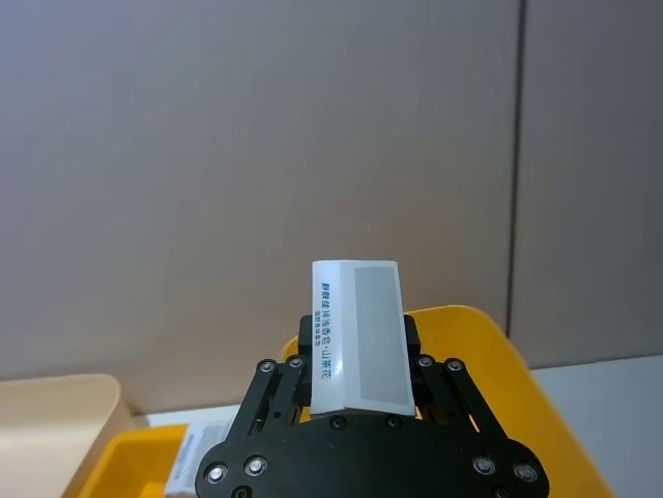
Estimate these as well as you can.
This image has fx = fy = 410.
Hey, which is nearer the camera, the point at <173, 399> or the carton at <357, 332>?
The carton at <357, 332> is the nearer one.
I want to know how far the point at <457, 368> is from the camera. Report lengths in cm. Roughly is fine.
Around 15 cm.
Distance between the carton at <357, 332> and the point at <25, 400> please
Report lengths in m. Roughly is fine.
Straight line: 0.52 m.
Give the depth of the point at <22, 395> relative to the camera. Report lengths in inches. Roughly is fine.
I'd say 19 in.
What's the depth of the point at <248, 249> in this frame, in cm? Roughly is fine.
It's about 39 cm away.
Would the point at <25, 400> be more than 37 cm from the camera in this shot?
yes
